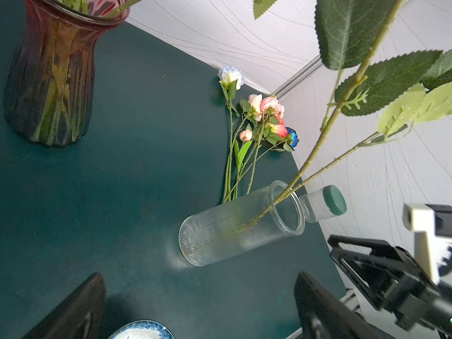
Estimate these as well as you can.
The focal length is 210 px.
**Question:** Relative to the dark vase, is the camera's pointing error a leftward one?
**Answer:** No

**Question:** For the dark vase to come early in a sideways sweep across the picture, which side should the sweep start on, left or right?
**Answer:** Left

